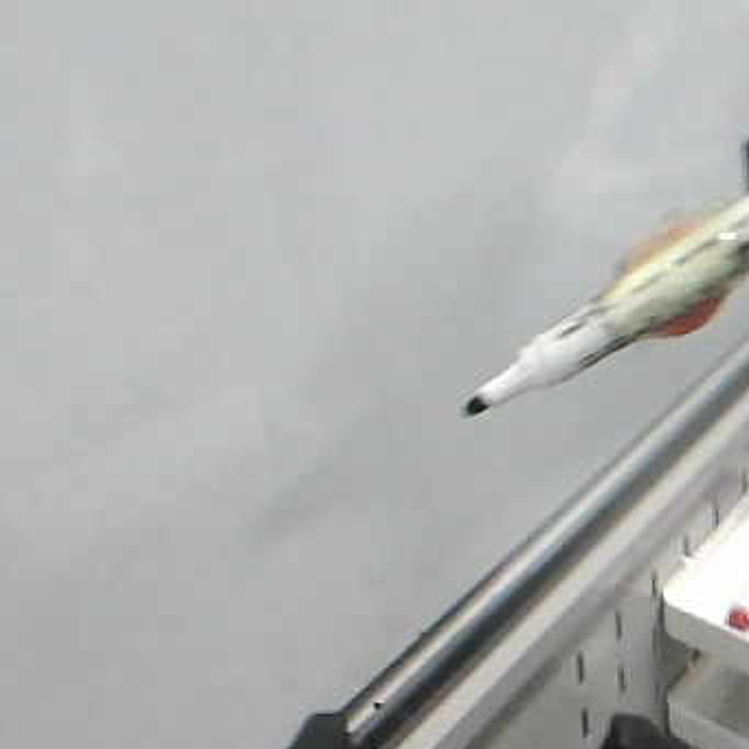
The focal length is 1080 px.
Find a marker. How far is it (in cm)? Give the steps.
Location: (710, 253)
Edge pixels: (671, 240), (712, 298)
Size in pixels = sqrt((712 - 671)^2 + (298 - 240)^2) = 71 px
Actual size ≈ 1.7 cm
Depth = focal length * actual size / size in pixels = 1080 * 1.7 / 71 = 25.9 cm
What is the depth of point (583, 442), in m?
0.517
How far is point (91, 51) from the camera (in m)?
0.273
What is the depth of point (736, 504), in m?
0.707
